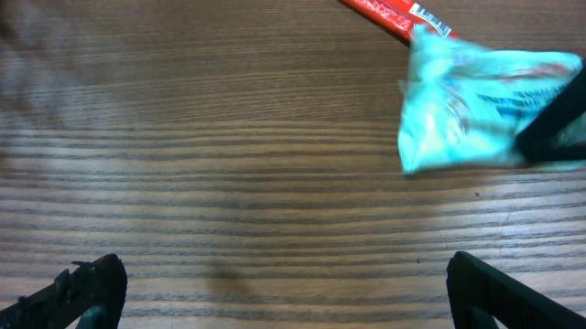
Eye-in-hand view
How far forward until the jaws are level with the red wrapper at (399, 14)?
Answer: 16.0 cm
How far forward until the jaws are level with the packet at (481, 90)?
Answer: 10.5 cm
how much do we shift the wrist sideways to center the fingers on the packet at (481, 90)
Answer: Right by 11.1 cm
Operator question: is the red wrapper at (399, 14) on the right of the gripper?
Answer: Yes
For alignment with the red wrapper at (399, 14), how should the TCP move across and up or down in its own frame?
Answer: Right by 7.4 cm; up by 7.6 cm
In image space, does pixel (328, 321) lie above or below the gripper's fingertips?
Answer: Below
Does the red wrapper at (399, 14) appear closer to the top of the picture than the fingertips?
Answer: Yes
